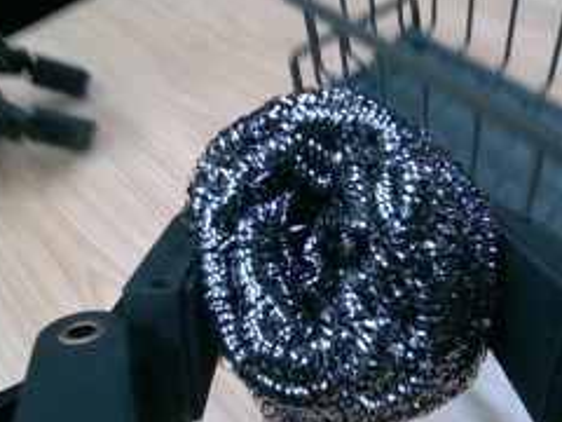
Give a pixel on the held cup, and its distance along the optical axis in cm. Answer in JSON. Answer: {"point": null, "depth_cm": null}
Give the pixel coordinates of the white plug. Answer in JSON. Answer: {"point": null}
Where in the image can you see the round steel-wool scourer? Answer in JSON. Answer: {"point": [345, 254]}
